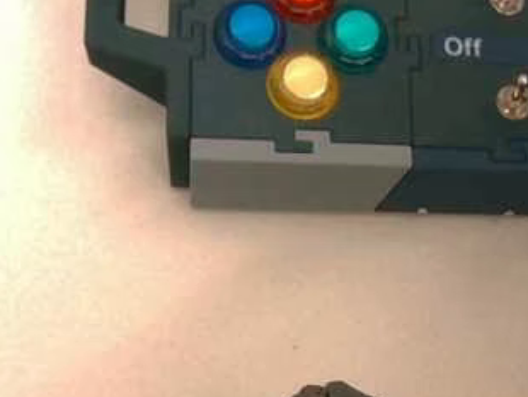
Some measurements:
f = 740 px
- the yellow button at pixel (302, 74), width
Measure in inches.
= 1.2
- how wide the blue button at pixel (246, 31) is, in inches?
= 1.2
